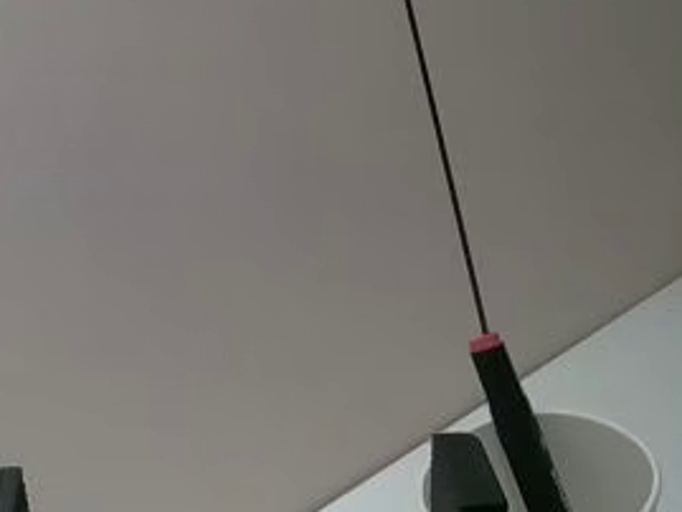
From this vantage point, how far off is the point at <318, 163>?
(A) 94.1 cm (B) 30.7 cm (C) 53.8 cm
(C)
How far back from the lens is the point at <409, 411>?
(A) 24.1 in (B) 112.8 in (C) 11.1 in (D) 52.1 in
(A)
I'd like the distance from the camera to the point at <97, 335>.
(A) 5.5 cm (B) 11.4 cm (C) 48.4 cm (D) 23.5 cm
(C)
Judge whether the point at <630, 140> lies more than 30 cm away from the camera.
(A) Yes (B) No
(A)
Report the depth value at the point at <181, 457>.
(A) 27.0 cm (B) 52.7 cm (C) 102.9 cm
(B)
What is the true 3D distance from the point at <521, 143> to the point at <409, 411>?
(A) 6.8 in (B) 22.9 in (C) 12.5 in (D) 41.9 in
(A)
